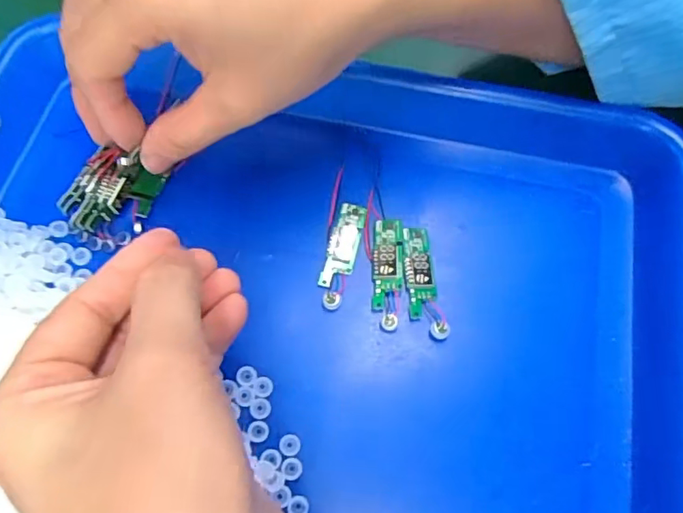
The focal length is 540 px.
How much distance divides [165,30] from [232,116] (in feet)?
0.116

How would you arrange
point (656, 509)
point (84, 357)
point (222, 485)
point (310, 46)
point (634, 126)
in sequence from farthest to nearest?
1. point (634, 126)
2. point (656, 509)
3. point (310, 46)
4. point (84, 357)
5. point (222, 485)

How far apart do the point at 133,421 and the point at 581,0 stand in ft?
0.696

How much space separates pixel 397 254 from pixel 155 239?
0.104m

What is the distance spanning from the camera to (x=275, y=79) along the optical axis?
7.30 inches

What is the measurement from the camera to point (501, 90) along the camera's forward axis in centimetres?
25.0

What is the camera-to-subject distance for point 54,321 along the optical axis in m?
0.158

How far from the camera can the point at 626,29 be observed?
8.38 inches

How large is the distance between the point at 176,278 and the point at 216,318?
0.111ft

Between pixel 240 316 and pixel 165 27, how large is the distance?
0.096m

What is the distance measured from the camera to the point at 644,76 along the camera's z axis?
0.757 feet

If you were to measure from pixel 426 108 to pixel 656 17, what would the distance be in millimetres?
98

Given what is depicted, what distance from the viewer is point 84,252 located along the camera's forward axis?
0.791 feet

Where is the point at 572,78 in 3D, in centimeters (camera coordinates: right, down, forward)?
(11.8, -9.1, 27.7)

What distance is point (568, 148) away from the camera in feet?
0.840

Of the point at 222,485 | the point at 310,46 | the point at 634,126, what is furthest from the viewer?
the point at 634,126

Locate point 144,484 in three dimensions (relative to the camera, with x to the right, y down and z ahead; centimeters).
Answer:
(-4.3, 4.9, 11.7)

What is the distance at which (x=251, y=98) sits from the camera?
7.45 inches

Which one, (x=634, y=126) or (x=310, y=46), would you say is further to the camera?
(x=634, y=126)

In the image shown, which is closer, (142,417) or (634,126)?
(142,417)

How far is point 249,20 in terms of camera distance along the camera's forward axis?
171 millimetres

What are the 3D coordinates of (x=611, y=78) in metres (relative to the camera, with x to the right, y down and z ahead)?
(0.116, -0.077, 0.232)

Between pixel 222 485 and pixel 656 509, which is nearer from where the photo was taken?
pixel 222 485
